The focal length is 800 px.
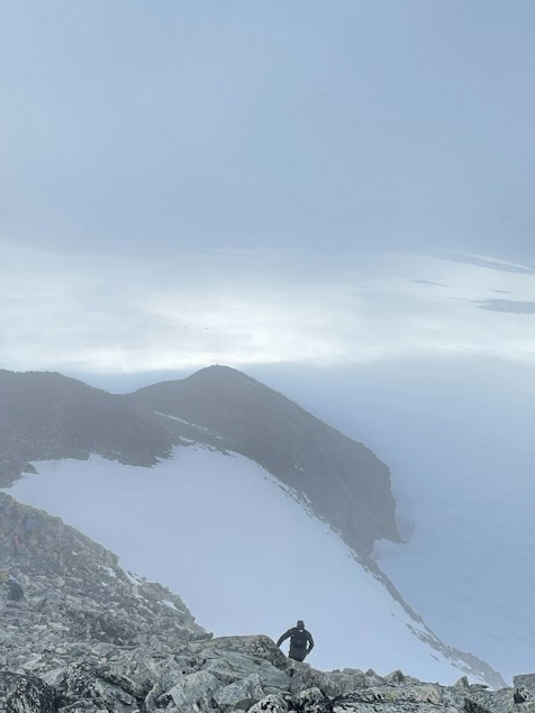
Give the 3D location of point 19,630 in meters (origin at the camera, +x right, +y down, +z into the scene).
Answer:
(-10.94, 12.37, 33.61)

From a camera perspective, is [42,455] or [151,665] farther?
[42,455]

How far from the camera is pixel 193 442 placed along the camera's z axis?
6969cm

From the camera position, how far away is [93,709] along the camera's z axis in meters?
13.5

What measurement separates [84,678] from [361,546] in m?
58.0

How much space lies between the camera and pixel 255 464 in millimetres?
69841

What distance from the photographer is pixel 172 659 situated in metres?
20.2

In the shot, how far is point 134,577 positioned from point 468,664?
27.5 m

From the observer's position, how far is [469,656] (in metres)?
61.2

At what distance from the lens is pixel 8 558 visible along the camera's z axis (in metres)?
45.0

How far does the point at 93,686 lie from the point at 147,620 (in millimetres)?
26416

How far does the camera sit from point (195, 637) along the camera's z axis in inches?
1423

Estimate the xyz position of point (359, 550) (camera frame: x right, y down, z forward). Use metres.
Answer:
(7.46, 17.24, 69.58)

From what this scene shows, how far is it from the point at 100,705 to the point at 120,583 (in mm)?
32609

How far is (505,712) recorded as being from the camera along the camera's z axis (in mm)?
16371

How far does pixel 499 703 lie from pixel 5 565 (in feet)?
110

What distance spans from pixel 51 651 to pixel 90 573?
18.3 metres

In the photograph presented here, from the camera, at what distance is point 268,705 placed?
11540 mm

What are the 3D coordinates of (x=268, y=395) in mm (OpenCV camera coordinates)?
(-289, 4371, 75594)
